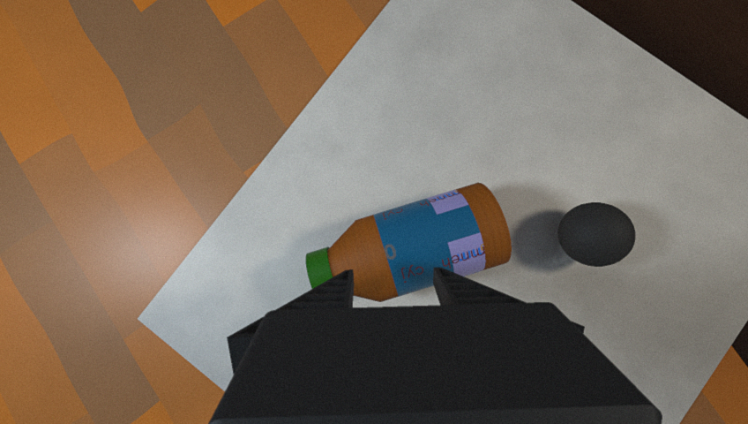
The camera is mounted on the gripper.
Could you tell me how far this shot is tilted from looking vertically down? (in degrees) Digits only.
5
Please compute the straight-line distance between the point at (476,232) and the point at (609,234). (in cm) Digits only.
7.9
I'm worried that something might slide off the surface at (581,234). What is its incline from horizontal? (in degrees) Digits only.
52
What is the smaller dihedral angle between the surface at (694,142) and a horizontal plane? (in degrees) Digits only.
0
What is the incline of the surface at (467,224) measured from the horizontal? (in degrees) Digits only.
9
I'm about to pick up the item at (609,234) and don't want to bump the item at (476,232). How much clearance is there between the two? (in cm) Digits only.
4.2
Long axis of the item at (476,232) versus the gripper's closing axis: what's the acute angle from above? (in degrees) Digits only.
16
